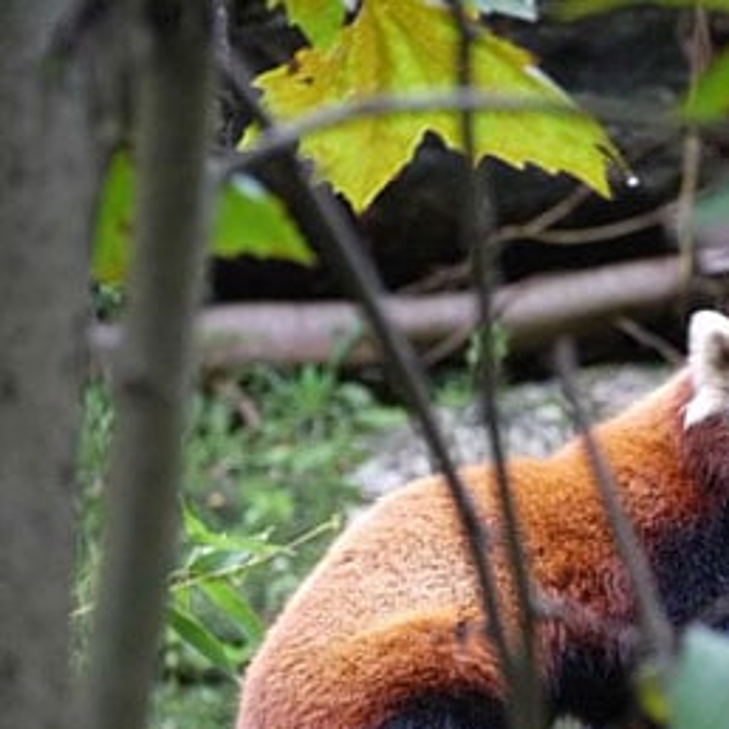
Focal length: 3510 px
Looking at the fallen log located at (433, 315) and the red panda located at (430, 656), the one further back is the fallen log.
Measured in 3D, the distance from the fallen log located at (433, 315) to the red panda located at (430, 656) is 1529 mm.
